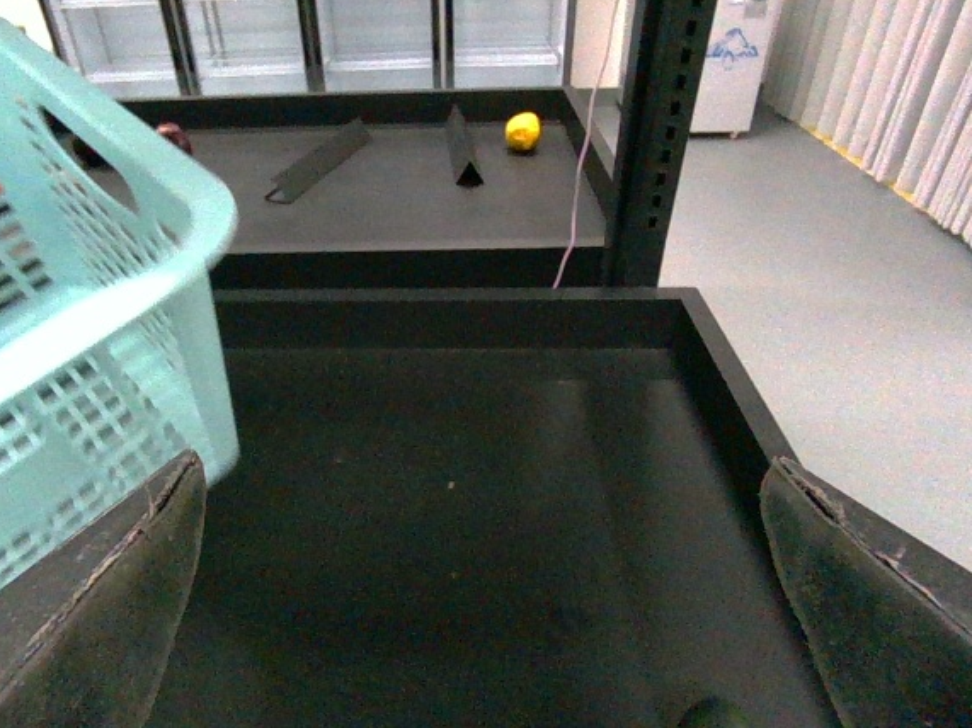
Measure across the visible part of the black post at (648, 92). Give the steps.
Physical span ~ 7.3 cm
Opposite edges: (623, 87), (693, 103)
Span in the image = sqrt((693 - 623)**2 + (103 - 87)**2) = 72 px
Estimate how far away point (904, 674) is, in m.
0.07
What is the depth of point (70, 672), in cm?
6.8
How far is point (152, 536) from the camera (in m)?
0.08
